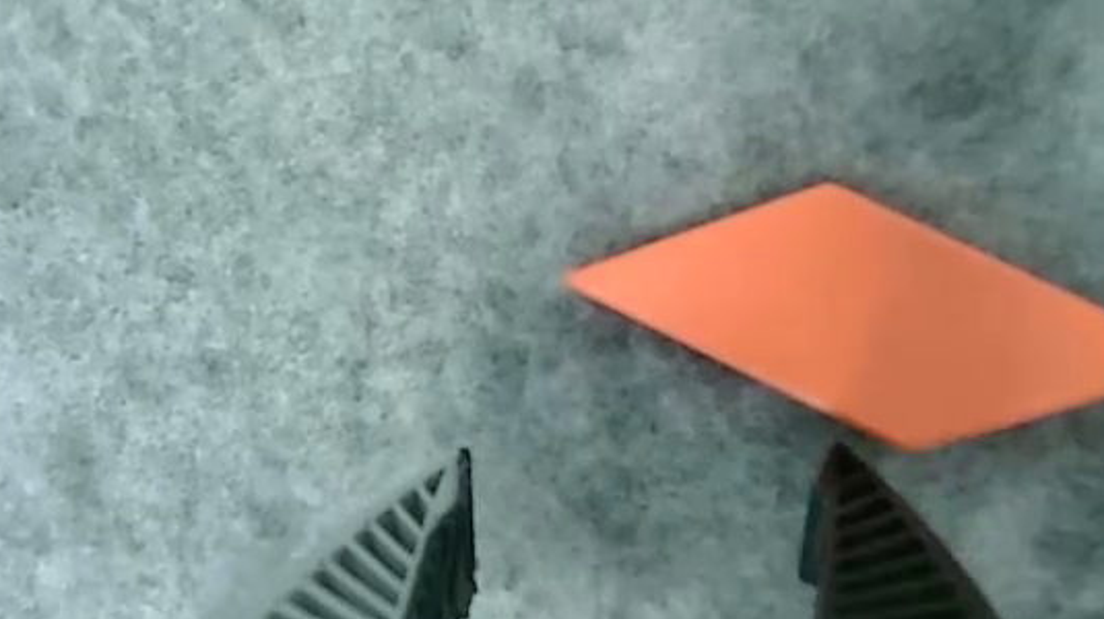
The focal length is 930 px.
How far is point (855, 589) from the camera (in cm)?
9.8
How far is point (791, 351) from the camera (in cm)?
11.6
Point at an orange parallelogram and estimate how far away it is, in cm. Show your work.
Location: (882, 314)
Edges: (840, 417), (929, 226)
Apparent span = sqrt((929 - 840)**2 + (417 - 226)**2) = 211 px
Physical span ~ 2.5 cm
Distance = focal length * physical span / apparent span = 930 * 2.5 / 211 = 11.0 cm
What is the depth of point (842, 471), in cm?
11.8
